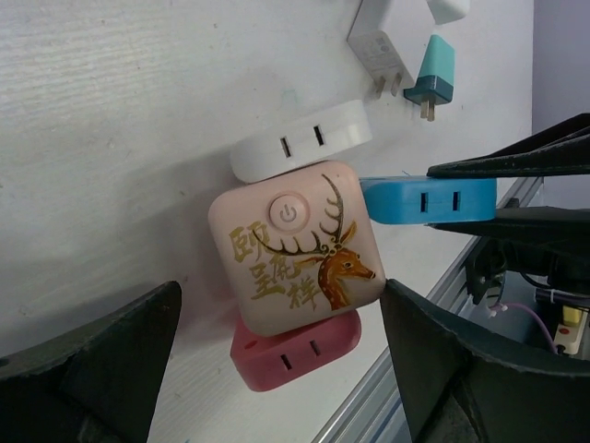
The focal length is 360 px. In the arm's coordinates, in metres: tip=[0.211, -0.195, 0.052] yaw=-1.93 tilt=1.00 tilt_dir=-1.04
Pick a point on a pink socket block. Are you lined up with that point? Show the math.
Pink socket block: pixel (267, 362)
Spot straight below the gripper: (281, 283)
Gap right in the image ≈ -0.014 m
Gap up in the image ≈ -0.026 m
Image right, in the arm's axes = (cos(yaw), sin(yaw)) = (cos(-1.93), sin(-1.93)) = (-0.352, -0.936)
Image up, in the arm's axes = (-sin(yaw), cos(yaw)) = (0.936, -0.352)
Move = gap right × image right + gap up × image up = -0.014 × (-0.352, -0.936) + (-0.026) × (0.936, -0.352) = (-0.019, 0.022) m
Target = tip + move = (0.211, -0.195) + (-0.019, 0.022) = (0.192, -0.173) m
Distance to move = √((-0.019)² + 0.022²) = 0.029 m
Lined up (within 0.02 m)? 0.029 ≥ 0.02, so no
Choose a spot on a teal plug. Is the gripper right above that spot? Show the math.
Teal plug: pixel (433, 89)
Spot straight below the gripper: (281, 283)
Gap right in the image ≈ 0.180 m
Gap up in the image ≈ 0.112 m
Image right, in the arm's axes = (cos(yaw), sin(yaw)) = (cos(-1.93), sin(-1.93)) = (-0.352, -0.936)
Image up, in the arm's axes = (-sin(yaw), cos(yaw)) = (0.936, -0.352)
Move = gap right × image right + gap up × image up = 0.180 × (-0.352, -0.936) + 0.112 × (0.936, -0.352) = (0.041, -0.208) m
Target = tip + move = (0.211, -0.195) + (0.041, -0.208) = (0.252, -0.403) m
Distance to move = √(0.041² + (-0.208)²) = 0.212 m
Lined up (within 0.02 m)? 0.212 ≥ 0.02, so no
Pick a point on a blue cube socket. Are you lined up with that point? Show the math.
Blue cube socket: pixel (396, 200)
Spot straight below the gripper: (281, 283)
Gap right in the image ≈ 0.024 m
Gap up in the image ≈ 0.036 m
Image right, in the arm's axes = (cos(yaw), sin(yaw)) = (cos(-1.93), sin(-1.93)) = (-0.352, -0.936)
Image up, in the arm's axes = (-sin(yaw), cos(yaw)) = (0.936, -0.352)
Move = gap right × image right + gap up × image up = 0.024 × (-0.352, -0.936) + 0.036 × (0.936, -0.352) = (0.025, -0.035) m
Target = tip + move = (0.211, -0.195) + (0.025, -0.035) = (0.236, -0.230) m
Distance to move = √(0.025² + (-0.035)²) = 0.043 m
Lined up (within 0.02 m)? 0.043 ≥ 0.02, so no
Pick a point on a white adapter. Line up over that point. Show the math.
White adapter: pixel (286, 148)
Spot straight below the gripper: (281, 283)
Gap right in the image ≈ -0.009 m
Gap up in the image ≈ 0.054 m
Image right, in the arm's axes = (cos(yaw), sin(yaw)) = (cos(-1.93), sin(-1.93)) = (-0.352, -0.936)
Image up, in the arm's axes = (-sin(yaw), cos(yaw)) = (0.936, -0.352)
Move = gap right × image right + gap up × image up = -0.009 × (-0.352, -0.936) + 0.054 × (0.936, -0.352) = (0.054, -0.011) m
Target = tip + move = (0.211, -0.195) + (0.054, -0.011) = (0.265, -0.206) m
Distance to move = √(0.054² + (-0.011)²) = 0.055 m
Lined up before moving (within 0.02 m)? 0.055 ≥ 0.02, so no
